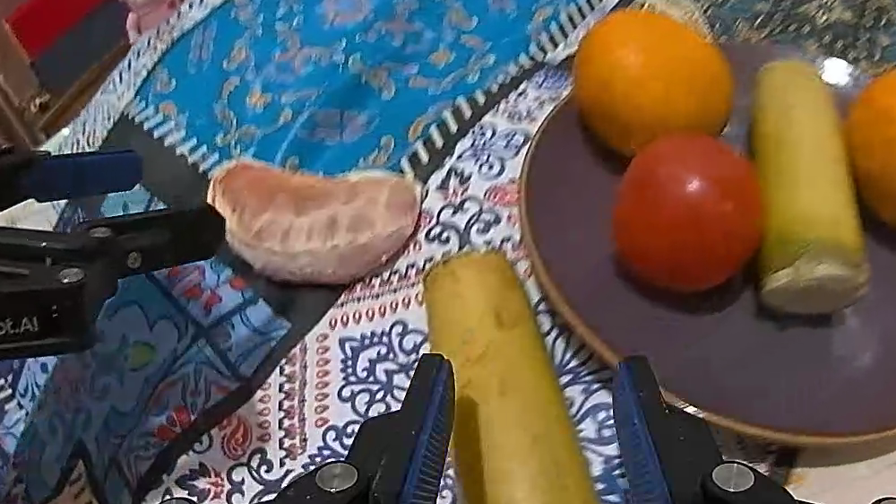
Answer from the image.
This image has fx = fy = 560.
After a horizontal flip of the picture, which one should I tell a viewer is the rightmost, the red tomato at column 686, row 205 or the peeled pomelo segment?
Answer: The peeled pomelo segment.
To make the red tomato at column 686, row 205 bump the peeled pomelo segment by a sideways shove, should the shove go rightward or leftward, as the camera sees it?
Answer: Leftward.
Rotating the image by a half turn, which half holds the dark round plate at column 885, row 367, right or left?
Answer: Left.
